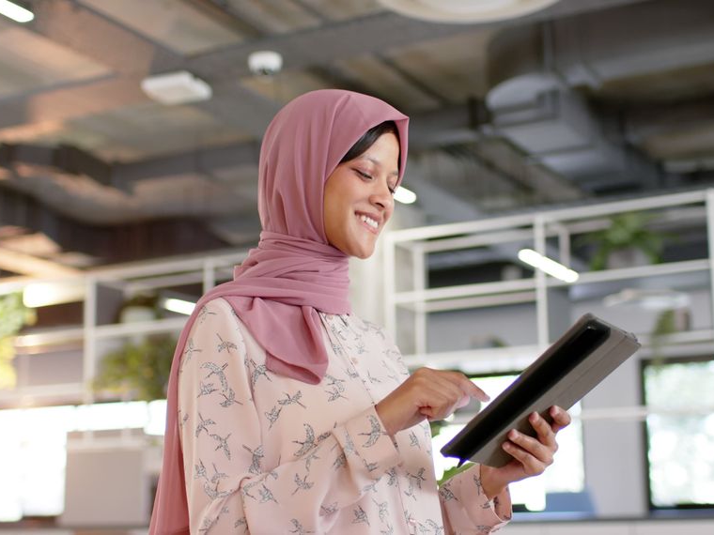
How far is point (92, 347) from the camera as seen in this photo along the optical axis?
7599 millimetres

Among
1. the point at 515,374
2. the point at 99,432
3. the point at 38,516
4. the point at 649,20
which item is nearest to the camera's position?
the point at 649,20

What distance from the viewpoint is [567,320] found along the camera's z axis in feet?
23.9

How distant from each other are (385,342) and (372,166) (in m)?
0.26

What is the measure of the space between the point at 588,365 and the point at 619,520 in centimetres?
418

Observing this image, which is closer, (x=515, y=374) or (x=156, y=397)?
(x=156, y=397)

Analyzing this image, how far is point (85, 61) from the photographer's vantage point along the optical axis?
6.16 meters

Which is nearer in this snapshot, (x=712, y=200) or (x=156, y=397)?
(x=712, y=200)

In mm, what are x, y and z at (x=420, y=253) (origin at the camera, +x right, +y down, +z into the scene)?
(427, -92, 7386)

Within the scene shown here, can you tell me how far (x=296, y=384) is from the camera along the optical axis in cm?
123

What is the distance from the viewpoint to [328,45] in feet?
15.8

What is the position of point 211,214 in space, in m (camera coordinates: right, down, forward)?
(-1.22, -0.45, 9.21)

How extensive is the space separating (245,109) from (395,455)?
4643 millimetres

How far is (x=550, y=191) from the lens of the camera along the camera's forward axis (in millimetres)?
8910

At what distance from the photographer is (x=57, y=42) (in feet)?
15.1

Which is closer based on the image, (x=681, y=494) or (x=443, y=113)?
(x=443, y=113)

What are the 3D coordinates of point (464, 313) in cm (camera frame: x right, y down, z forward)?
(114, 48, 1162)

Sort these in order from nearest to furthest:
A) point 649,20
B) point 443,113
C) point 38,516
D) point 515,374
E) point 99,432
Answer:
1. point 649,20
2. point 443,113
3. point 99,432
4. point 515,374
5. point 38,516

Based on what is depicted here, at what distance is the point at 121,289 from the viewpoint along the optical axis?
26.2 feet

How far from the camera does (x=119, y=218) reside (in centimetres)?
939

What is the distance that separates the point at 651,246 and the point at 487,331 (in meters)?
5.12

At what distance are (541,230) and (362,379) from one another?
5.26 meters

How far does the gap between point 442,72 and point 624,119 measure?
124cm
